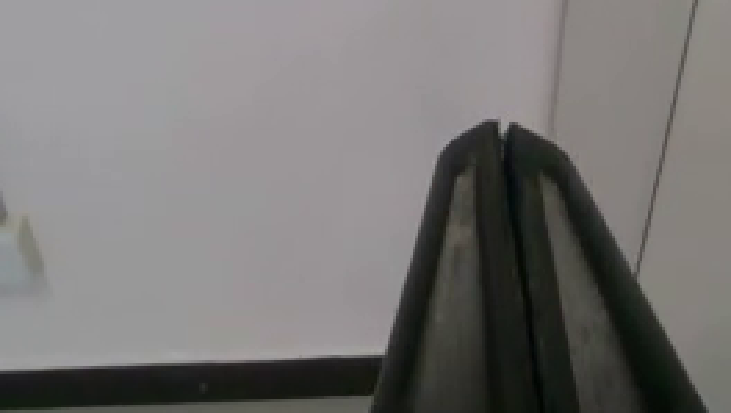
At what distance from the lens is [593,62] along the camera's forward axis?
70.1 centimetres

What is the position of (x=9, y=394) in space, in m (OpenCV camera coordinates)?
(-0.429, 0.227, 1.119)

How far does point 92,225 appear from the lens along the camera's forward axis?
955 mm

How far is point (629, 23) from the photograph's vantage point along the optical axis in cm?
59.0

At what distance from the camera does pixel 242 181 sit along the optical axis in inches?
36.30

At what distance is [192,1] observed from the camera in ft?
2.60

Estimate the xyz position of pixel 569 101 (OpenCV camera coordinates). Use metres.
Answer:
(0.183, -0.095, 0.799)

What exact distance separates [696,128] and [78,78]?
1.831 ft

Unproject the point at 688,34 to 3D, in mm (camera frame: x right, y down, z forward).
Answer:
(179, -96, 488)

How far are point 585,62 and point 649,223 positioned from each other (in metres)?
0.19

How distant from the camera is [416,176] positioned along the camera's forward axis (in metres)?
0.91

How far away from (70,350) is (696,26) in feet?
2.75

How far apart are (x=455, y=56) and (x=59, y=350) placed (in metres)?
0.59

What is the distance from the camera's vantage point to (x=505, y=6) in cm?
79.7

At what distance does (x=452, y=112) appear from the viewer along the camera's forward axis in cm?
86.9

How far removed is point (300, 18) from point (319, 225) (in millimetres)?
248

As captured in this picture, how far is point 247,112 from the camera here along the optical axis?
86.6cm

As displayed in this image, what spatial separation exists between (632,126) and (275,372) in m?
0.64
